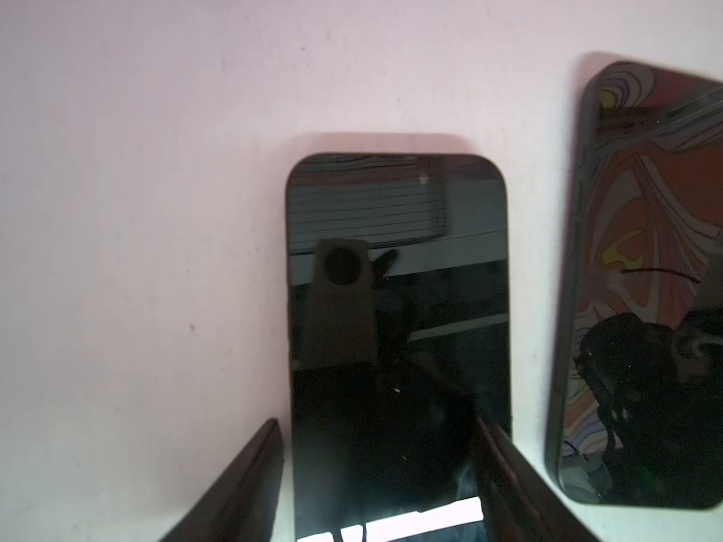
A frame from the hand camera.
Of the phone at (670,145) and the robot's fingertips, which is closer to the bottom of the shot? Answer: the robot's fingertips
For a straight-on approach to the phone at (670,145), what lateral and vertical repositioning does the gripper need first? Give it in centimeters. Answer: right: 10.6 cm, then up: 7.5 cm
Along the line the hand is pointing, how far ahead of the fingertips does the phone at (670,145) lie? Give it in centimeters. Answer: ~5.3 cm
